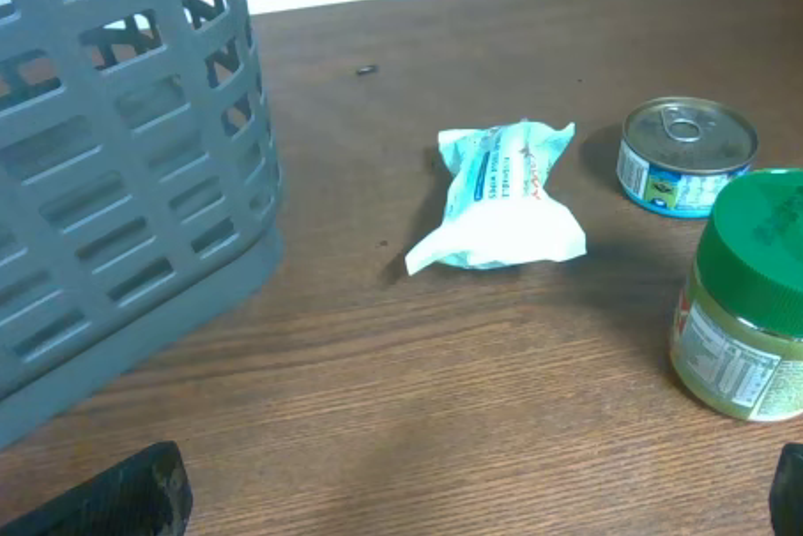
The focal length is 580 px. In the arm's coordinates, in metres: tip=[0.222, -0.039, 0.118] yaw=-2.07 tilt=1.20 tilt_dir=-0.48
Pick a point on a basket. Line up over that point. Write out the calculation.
Basket: pixel (101, 168)
Spot straight below the gripper: below the image
Gap right in the image ≈ -0.139 m
Gap up in the image ≈ 0.123 m
Image right, in the arm's axes = (cos(yaw), sin(yaw)) = (cos(-2.07), sin(-2.07)) = (-0.479, -0.878)
Image up, in the arm's axes = (-sin(yaw), cos(yaw)) = (0.878, -0.479)
Move = gap right * image right + gap up * image up = -0.139 * (-0.479, -0.878) + 0.123 * (0.878, -0.479) = (0.175, 0.063) m
Target = tip + move = (0.222, -0.039) + (0.175, 0.063) = (0.397, 0.024) m
Length of the move = sqrt(0.175^2 + 0.063^2) = 0.186 m
Lined up to begin with (within 0.02 m)? 0.186 >= 0.02, so no
